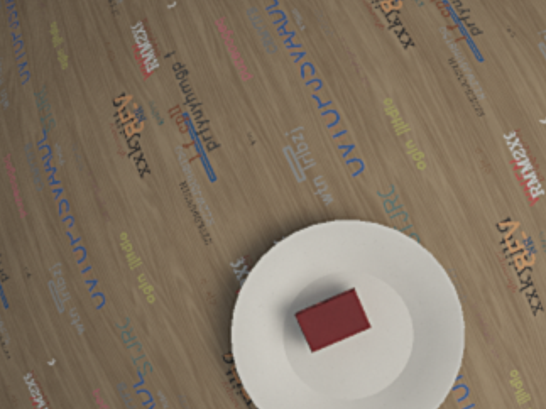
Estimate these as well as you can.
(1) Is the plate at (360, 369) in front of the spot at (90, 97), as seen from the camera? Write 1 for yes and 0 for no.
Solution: 1
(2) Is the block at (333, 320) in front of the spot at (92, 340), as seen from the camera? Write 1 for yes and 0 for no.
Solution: 1
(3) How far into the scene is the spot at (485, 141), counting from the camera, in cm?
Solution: 42.3 centimetres
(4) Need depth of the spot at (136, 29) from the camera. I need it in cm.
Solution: 50.2 centimetres
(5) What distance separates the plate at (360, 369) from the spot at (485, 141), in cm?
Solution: 26.3 centimetres
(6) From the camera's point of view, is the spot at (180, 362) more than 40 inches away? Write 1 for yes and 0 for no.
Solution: 0
